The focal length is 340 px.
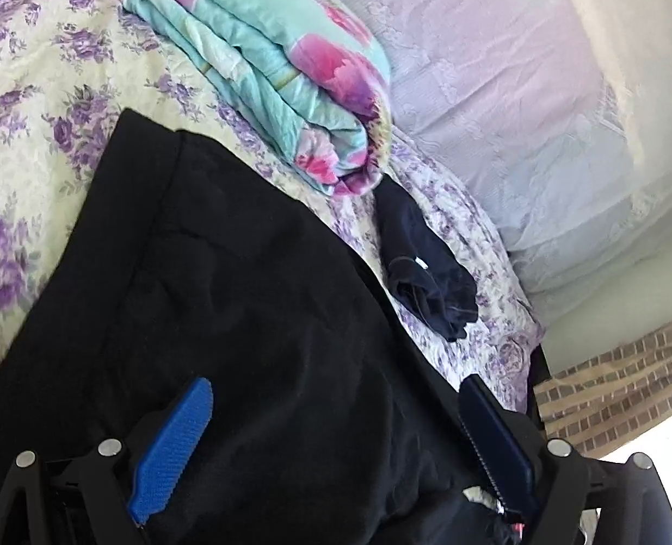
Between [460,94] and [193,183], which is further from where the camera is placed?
[460,94]

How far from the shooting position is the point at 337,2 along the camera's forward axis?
0.425 meters

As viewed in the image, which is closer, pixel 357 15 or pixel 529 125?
pixel 357 15

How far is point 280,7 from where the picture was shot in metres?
0.237

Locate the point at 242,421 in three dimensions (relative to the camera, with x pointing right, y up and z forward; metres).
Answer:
(-0.040, -0.063, 0.129)

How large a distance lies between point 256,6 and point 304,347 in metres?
0.289

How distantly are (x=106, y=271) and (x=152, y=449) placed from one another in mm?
80

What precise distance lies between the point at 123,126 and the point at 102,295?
0.264ft

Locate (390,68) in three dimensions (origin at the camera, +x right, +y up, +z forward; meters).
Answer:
(0.112, 0.420, 0.587)

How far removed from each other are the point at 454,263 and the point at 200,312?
19.83 inches

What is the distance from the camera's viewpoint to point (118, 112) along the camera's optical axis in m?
0.154

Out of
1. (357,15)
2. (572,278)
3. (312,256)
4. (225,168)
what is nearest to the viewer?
(225,168)

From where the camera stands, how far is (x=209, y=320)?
0.479 ft

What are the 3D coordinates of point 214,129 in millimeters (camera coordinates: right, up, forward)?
(-94, 113, 232)

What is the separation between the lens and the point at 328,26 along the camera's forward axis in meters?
0.306

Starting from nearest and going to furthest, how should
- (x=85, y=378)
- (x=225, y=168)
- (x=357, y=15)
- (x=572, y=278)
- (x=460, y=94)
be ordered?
(x=85, y=378)
(x=225, y=168)
(x=357, y=15)
(x=460, y=94)
(x=572, y=278)

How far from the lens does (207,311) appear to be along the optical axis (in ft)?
0.482

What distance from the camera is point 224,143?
237 mm

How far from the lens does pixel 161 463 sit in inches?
2.66

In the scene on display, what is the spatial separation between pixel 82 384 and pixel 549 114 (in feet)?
2.952

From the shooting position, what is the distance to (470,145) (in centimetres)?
69.7

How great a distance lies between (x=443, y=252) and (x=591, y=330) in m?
0.936

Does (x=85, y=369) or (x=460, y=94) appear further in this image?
(x=460, y=94)
